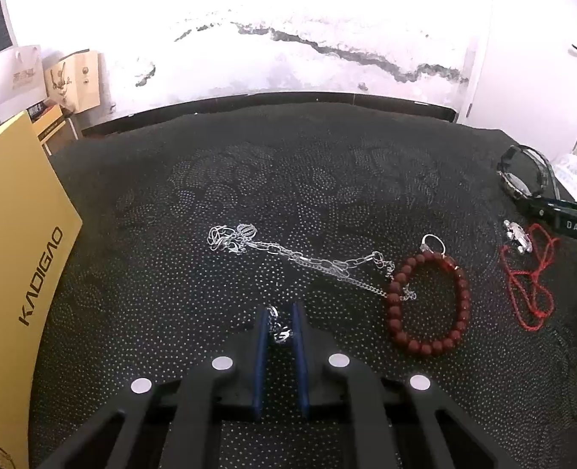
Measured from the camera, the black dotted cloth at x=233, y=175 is 200 mm away.
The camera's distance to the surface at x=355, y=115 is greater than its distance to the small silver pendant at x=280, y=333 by 180 mm.
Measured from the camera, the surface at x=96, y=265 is 141 mm away.
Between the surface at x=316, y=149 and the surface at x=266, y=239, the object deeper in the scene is the surface at x=316, y=149.
